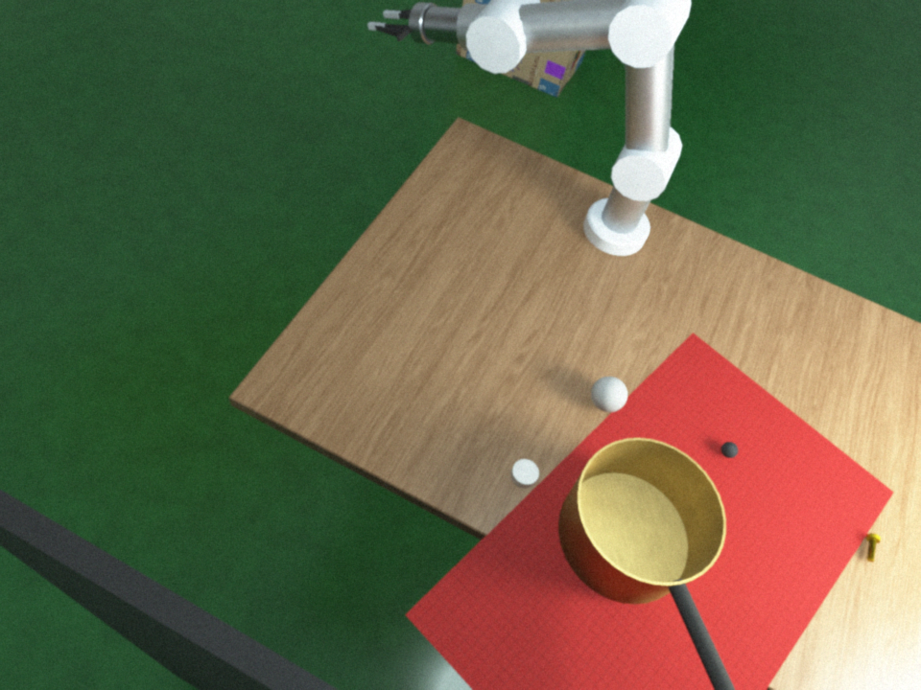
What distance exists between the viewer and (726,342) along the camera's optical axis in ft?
4.088

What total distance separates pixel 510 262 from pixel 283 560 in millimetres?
890

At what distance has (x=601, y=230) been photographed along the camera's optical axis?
1.304m

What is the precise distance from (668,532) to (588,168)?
1719mm

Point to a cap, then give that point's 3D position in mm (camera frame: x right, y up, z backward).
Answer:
(524,473), at (94, -189, -1042)

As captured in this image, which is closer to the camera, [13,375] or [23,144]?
[13,375]

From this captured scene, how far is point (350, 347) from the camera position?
113.8cm

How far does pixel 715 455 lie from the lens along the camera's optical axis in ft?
3.671

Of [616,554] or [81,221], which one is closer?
[616,554]

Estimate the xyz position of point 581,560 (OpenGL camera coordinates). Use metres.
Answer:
(0.162, -0.287, -0.946)

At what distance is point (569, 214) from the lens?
136.5cm

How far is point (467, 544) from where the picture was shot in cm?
171.2

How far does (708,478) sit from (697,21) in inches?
108.43

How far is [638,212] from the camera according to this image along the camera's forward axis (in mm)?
1261

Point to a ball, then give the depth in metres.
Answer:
(729, 449), 1.101 metres

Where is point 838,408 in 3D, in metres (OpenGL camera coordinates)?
(0.640, -0.108, -1.201)

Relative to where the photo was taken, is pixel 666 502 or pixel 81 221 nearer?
pixel 666 502

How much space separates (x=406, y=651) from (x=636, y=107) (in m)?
1.208

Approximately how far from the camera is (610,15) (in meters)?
1.013
